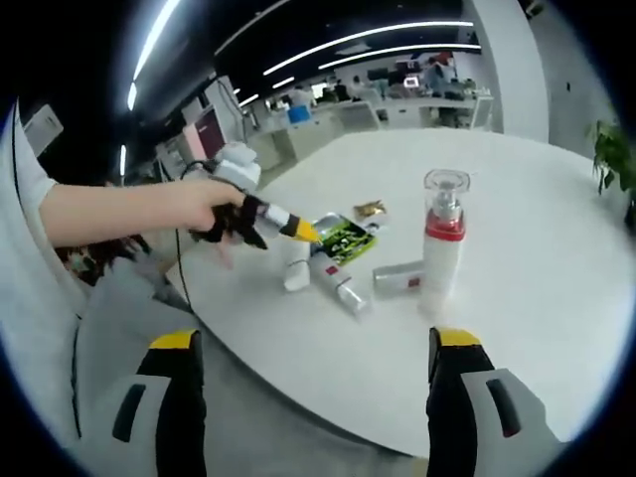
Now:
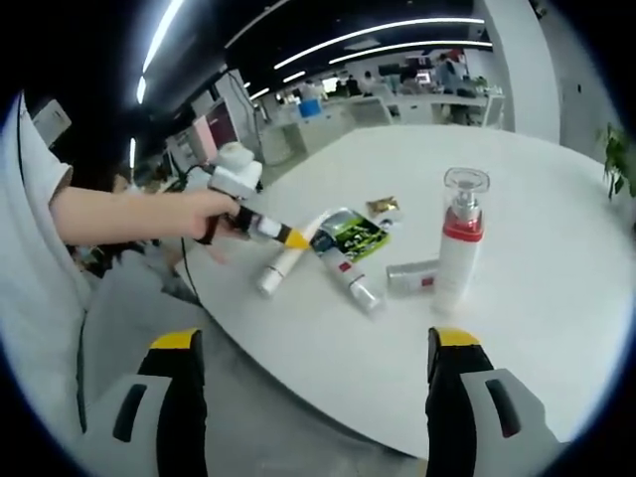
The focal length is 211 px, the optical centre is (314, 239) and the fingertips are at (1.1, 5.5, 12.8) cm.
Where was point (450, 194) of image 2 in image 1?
[431, 195]
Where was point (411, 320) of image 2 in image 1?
[398, 321]
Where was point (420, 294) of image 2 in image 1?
[407, 295]
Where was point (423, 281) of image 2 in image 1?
[410, 282]
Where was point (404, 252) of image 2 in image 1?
[391, 255]
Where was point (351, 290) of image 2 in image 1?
[338, 293]
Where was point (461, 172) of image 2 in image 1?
[443, 174]
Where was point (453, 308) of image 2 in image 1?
[440, 308]
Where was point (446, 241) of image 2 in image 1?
[429, 242]
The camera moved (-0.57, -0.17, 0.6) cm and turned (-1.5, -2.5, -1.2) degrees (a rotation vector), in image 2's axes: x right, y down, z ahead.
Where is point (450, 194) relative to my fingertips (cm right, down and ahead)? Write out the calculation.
In image 1: (431, 195)
Lens distortion: too large to triangulate
Depth by eye ≈ 14.3 cm
Right of the camera ≈ 11.1 cm
Down from the camera ≈ -3.7 cm
From the fingertips = (right, down, depth) − fingertips = (11.1, -3.7, 14.3) − (1.1, 5.5, 12.8) = (10.0, -9.2, 1.5) cm
Would closing now pinch that exact spot? no
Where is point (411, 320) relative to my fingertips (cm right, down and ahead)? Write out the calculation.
In image 1: (398, 321)
Lens distortion: too large to triangulate
Depth by eye ≈ 22.4 cm
Right of the camera ≈ 11.9 cm
Down from the camera ≈ 9.9 cm
From the fingertips = (right, down, depth) − fingertips = (11.9, 9.9, 22.4) − (1.1, 5.5, 12.8) = (10.8, 4.4, 9.6) cm
Would closing now pinch that exact spot? no
